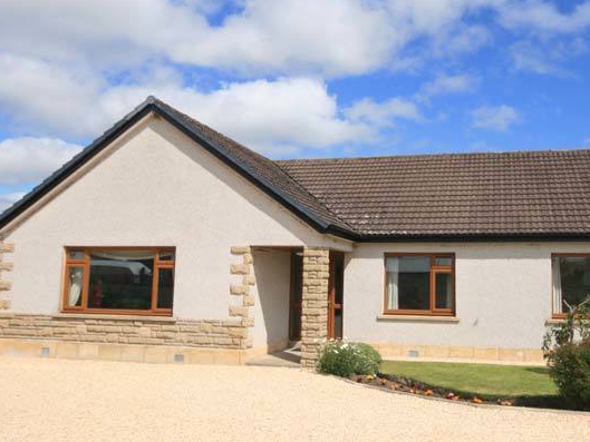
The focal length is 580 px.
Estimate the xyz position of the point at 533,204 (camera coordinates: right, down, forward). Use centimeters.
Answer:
(676, -47, 1585)

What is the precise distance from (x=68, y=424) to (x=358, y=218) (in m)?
10.1

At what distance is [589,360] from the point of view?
8788 mm

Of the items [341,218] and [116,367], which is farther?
[341,218]

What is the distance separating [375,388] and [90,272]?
8449 millimetres

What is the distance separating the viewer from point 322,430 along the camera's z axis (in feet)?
26.2

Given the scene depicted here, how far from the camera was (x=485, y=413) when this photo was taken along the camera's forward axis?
28.9 feet

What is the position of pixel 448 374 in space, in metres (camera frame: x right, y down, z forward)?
(3.26, 3.25, 11.99)

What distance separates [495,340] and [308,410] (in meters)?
7.52

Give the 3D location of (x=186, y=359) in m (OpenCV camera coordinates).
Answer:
(-2.54, 3.31, 14.22)

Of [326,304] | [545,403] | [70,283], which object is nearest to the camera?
[545,403]

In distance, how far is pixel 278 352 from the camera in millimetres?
15549

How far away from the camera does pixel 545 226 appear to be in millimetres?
14691

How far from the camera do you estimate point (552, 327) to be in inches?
562

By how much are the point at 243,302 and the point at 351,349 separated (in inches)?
119

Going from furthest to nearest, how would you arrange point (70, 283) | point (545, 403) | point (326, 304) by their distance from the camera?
point (70, 283) > point (326, 304) > point (545, 403)

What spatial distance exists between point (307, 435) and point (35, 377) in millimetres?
7032

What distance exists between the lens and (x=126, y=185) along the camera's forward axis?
1553cm

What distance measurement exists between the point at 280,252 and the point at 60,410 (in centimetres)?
801

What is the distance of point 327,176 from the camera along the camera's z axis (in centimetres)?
1975

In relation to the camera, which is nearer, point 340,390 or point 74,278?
point 340,390

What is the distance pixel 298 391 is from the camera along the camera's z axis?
419 inches
